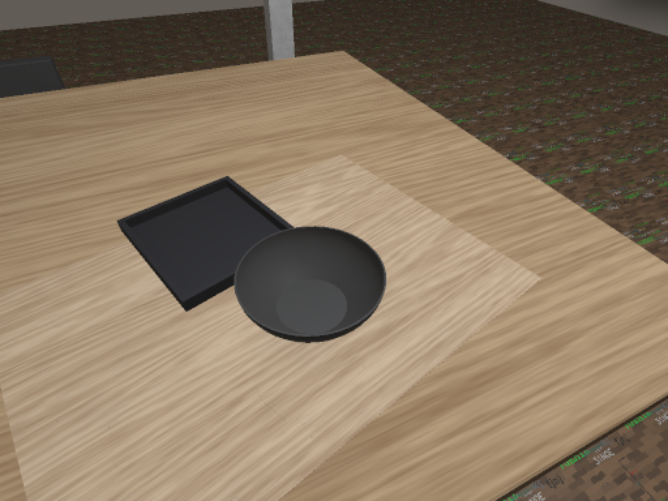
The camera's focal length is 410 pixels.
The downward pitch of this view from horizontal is 42 degrees.
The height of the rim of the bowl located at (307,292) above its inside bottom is 1.9 inches.
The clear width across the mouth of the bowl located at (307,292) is 5.8 inches.
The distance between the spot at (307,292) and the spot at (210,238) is 6.4 inches.
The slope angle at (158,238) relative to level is 0 degrees.
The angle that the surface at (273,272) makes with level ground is 46 degrees.
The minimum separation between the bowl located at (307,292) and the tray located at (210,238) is 1.0 inches.
